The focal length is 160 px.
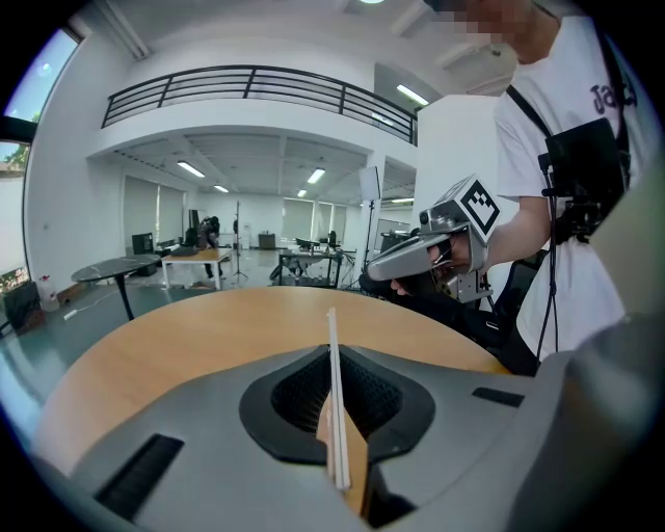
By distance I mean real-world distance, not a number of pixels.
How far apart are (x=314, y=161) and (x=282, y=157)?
26.85 inches

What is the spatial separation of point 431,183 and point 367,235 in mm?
1382

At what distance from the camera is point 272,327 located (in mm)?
352

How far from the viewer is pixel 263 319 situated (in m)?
0.374

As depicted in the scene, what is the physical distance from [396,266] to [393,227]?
11.875ft

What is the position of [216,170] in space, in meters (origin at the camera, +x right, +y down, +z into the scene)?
(-3.005, -2.702, 3.216)

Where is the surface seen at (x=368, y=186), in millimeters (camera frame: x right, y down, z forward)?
(435, -975, 1626)

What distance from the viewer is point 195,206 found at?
4554mm

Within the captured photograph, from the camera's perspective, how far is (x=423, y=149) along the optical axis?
2.037 meters

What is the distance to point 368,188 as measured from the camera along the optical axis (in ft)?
5.373

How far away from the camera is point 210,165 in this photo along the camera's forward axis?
9.263 feet

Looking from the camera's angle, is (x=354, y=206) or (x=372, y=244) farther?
(x=354, y=206)

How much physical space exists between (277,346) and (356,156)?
337.2 centimetres

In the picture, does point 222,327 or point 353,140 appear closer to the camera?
point 222,327

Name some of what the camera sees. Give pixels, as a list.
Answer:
- thin white card [335,416]

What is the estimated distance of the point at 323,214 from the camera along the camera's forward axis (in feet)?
16.271

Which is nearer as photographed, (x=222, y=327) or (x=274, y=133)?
(x=222, y=327)

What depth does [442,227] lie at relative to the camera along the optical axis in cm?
16.7
